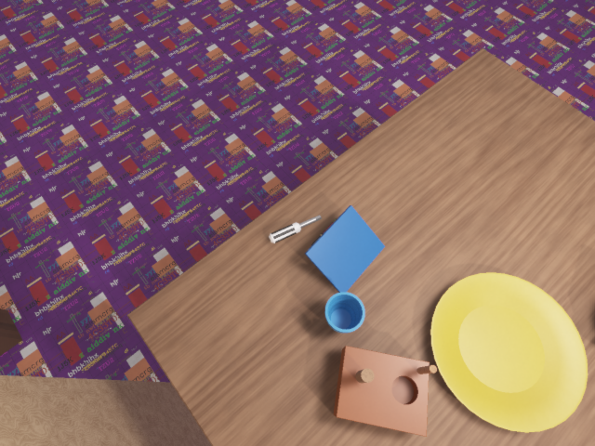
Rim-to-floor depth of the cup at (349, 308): 2.2 inches
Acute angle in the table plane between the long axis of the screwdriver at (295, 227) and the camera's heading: 65°
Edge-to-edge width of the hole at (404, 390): 1.3 inches
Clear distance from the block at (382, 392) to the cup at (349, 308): 0.6 inches
